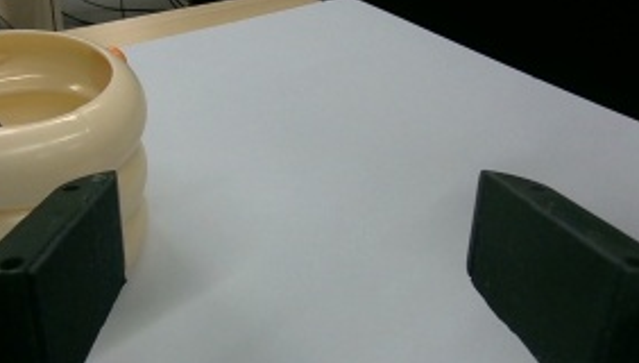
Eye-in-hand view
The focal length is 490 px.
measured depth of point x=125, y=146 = 18.5 centimetres
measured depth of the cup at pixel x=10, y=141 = 14.9 centimetres
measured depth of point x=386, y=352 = 23.8 centimetres
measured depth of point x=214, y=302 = 23.5 centimetres
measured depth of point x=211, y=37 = 46.3 centimetres
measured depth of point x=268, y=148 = 34.3 centimetres
